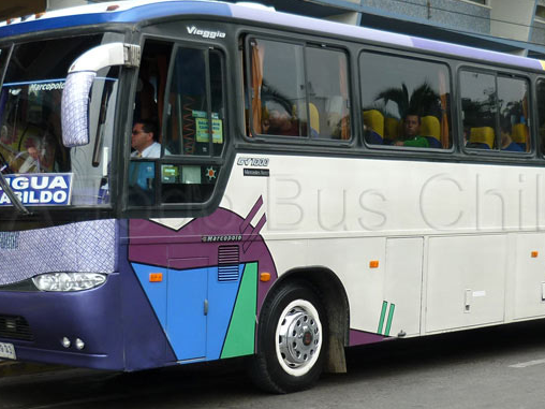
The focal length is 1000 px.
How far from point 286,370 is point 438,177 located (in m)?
2.82

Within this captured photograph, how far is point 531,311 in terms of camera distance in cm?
1167

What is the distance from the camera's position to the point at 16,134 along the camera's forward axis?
25.9 feet

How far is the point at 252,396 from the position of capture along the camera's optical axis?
29.2 feet

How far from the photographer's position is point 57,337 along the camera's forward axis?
7563 millimetres

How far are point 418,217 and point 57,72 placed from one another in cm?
413

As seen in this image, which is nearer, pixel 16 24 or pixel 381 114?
pixel 16 24

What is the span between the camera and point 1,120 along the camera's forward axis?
315 inches

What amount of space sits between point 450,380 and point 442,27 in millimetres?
14700

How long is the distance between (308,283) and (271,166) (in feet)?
4.08

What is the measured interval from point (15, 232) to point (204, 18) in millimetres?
2298

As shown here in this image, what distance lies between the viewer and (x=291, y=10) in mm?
20134

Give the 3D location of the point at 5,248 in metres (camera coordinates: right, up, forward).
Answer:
(-2.08, -0.34, 7.82)

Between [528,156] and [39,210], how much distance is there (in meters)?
6.24

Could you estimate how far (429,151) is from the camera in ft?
33.9

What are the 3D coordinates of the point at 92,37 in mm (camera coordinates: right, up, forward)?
(-1393, 1298, 7754)

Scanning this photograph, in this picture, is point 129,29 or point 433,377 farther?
point 433,377

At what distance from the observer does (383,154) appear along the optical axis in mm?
9796

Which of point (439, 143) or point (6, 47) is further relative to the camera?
point (439, 143)

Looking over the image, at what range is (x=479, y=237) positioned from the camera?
10.9 metres

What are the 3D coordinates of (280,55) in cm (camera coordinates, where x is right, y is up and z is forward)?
(7, 133, 888)
